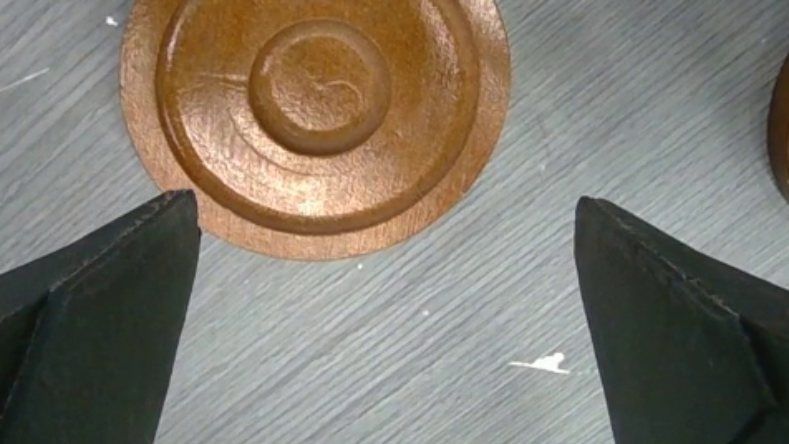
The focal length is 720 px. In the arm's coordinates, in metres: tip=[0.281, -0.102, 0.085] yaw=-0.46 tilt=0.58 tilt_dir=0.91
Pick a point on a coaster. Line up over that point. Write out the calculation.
Coaster: at (315, 42)
Going straight down, the gripper lands at: (358, 117)
Gap right in the image: about -0.012 m
Gap up in the image: about 0.022 m
Image right, in the arm's axes = (cos(yaw), sin(yaw)) = (cos(-0.46), sin(-0.46)) = (0.896, -0.444)
Image up, in the arm's axes = (-sin(yaw), cos(yaw)) = (0.444, 0.896)
Move = gap right * image right + gap up * image up = -0.012 * (0.896, -0.444) + 0.022 * (0.444, 0.896) = (-0.001, 0.025) m
Target = tip + move = (0.281, -0.102) + (-0.001, 0.025) = (0.280, -0.077) m
Length of the move = sqrt((-0.001)^2 + 0.025^2) = 0.025 m
Lined up before moving (within 0.02 m)? 0.025 >= 0.02, so no
